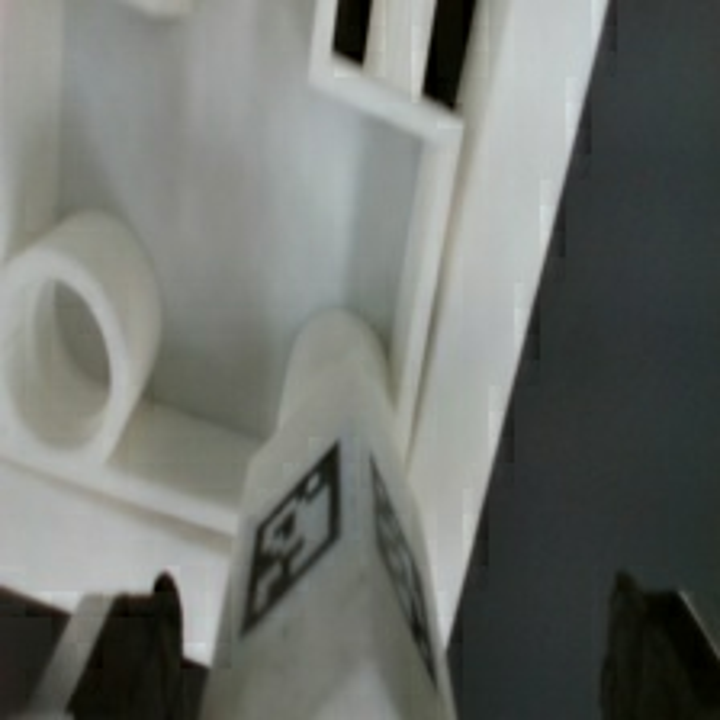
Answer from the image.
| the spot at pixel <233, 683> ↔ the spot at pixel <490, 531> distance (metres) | 0.112 |
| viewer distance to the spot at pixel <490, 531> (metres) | 0.174 |
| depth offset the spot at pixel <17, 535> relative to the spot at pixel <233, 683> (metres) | 0.052 |
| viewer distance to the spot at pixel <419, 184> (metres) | 0.144 |
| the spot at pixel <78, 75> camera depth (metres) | 0.138 |
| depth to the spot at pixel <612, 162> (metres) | 0.150 |
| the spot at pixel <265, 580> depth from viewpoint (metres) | 0.093 |
